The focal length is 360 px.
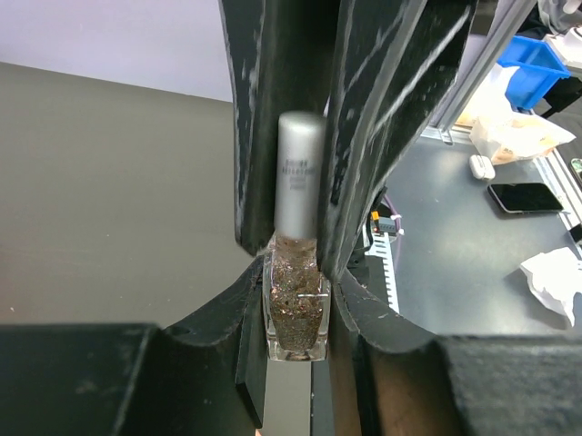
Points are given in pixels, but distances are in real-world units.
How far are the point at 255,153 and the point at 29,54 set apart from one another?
0.87m

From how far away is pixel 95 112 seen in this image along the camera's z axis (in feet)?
2.14

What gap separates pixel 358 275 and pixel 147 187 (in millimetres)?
363

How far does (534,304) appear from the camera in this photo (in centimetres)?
57.1

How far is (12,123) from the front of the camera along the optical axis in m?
0.60

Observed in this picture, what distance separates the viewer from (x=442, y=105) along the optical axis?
77.4cm

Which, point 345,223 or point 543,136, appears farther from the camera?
point 543,136

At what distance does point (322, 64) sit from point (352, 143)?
0.04 m

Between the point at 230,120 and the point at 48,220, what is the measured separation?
362 millimetres

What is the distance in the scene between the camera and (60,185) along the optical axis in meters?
0.55

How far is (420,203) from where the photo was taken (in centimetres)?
66.2

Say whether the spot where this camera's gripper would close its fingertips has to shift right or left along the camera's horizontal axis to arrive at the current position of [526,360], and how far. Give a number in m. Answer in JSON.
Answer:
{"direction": "right", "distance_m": 0.020}

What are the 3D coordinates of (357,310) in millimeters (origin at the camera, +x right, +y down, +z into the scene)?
(16, 23, 90)

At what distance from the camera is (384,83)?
0.226ft

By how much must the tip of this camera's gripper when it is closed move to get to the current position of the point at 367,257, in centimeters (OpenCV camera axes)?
(11.4, 4.3, 41.7)

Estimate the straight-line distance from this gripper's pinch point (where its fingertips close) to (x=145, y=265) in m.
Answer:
0.41

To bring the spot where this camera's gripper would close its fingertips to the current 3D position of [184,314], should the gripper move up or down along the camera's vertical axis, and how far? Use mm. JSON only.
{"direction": "down", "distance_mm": 107}

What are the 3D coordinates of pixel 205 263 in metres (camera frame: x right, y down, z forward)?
(-0.131, 0.065, 0.513)

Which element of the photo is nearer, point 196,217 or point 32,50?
point 196,217

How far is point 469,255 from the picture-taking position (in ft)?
1.99

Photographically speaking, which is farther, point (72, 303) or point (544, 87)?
point (544, 87)

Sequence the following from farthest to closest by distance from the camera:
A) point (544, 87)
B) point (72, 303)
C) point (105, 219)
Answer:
point (544, 87), point (105, 219), point (72, 303)

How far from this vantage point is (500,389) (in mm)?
30

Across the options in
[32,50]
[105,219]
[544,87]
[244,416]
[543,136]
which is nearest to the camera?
[244,416]

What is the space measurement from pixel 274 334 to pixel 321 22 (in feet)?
0.29

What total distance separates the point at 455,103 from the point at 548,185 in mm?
271

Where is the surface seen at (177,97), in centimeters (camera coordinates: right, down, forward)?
(-24.0, -24.7, 72.1)
